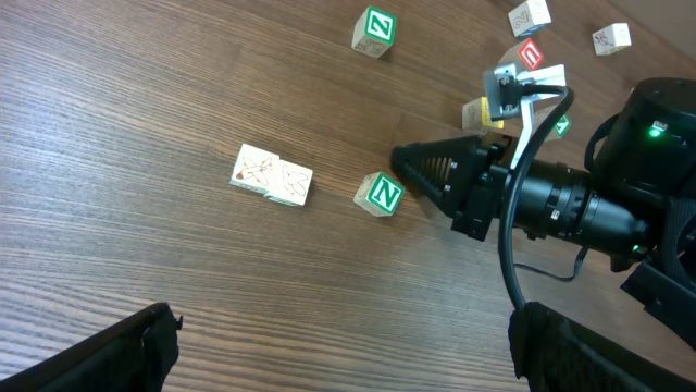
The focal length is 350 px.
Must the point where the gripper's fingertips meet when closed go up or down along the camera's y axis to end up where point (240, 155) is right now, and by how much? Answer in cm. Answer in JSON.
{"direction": "up", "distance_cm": 6.6}

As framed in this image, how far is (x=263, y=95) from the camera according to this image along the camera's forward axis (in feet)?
1.01

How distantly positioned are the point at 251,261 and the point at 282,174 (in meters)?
0.08

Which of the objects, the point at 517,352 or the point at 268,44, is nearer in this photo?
the point at 517,352

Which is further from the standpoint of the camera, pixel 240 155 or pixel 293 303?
pixel 293 303

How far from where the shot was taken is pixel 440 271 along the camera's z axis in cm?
36.3

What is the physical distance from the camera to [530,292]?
1.332 feet

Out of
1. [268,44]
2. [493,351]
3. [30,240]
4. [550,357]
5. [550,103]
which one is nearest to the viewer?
[550,357]

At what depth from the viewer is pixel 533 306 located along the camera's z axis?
0.294ft

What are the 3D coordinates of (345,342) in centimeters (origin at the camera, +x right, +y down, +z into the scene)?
(-0.3, 13.2, 32.0)

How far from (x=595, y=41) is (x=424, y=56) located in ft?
0.93

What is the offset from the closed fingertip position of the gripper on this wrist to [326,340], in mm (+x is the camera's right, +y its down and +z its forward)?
(-18, 94, 218)

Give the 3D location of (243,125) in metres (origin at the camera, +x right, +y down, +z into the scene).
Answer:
(-0.090, -0.061, 0.301)

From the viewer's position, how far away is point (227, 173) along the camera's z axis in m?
0.29

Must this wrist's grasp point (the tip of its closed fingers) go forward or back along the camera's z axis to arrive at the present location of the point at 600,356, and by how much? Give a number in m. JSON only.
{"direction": "back", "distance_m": 0.029}

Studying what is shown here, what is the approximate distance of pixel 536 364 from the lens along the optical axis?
8.6 centimetres

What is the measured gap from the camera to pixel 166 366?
0.299ft

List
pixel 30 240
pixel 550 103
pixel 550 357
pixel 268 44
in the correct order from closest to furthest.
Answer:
pixel 550 357
pixel 30 240
pixel 268 44
pixel 550 103

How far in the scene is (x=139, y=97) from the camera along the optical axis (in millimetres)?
273

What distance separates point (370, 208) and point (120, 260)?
203mm

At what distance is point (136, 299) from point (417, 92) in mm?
315

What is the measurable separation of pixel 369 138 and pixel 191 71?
16.6 cm

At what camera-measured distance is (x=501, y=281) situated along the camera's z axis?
391 millimetres

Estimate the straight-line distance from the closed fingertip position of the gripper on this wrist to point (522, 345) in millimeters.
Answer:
48

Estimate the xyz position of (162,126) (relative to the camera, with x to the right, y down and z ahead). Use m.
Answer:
(-0.147, -0.056, 0.278)

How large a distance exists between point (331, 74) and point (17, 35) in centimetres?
23.4
